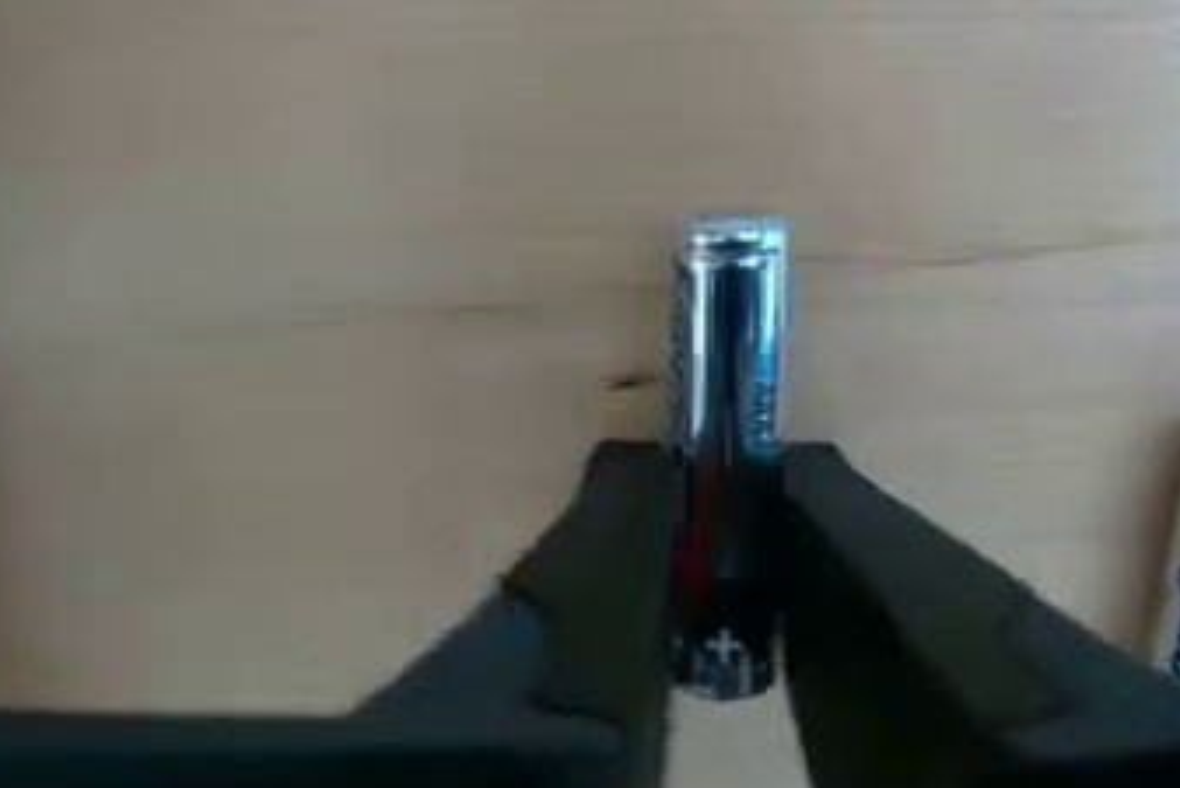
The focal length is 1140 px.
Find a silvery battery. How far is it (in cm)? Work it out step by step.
Location: (737, 369)
Opposite edges: (718, 699), (732, 219)
Span in the image = sqrt((732 - 718)^2 + (699 - 219)^2) = 480 px
Physical span: about 4.1 cm
Distance = focal length * physical span / span in the image = 1140 * 4.1 / 480 = 9.7 cm
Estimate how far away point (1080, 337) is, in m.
0.098
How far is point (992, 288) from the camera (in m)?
0.098
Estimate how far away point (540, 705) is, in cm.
6.0
